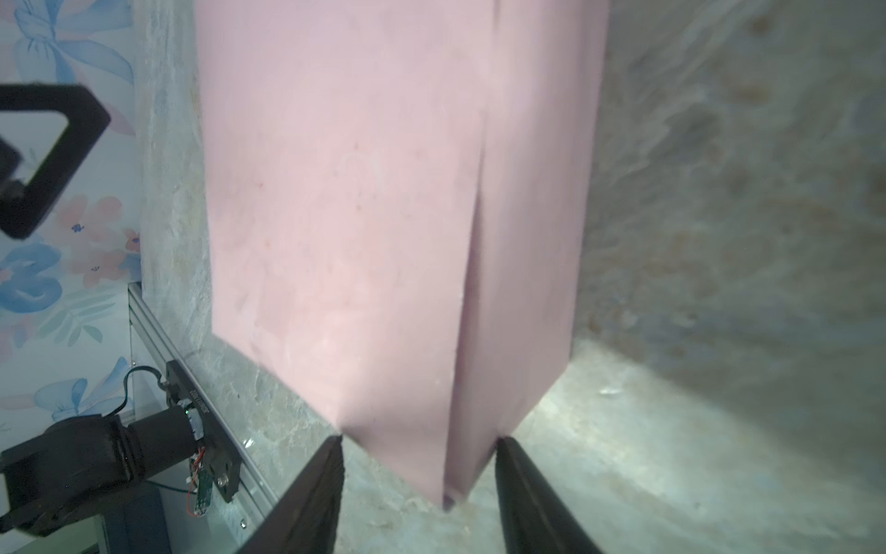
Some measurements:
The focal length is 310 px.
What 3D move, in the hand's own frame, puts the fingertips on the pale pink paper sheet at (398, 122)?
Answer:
0.004 metres to the left, 0.085 metres up, 0.015 metres forward
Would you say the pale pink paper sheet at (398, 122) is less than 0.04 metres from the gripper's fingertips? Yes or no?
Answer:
no
